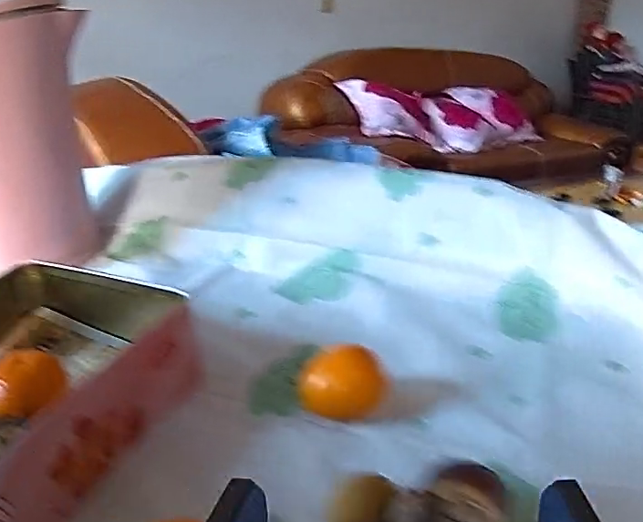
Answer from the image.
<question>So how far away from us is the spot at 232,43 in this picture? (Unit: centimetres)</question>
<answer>265.4 cm</answer>
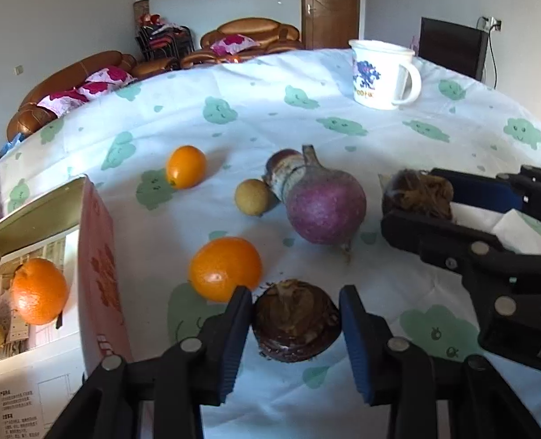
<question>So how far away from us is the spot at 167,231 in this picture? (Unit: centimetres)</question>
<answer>19.7 cm</answer>
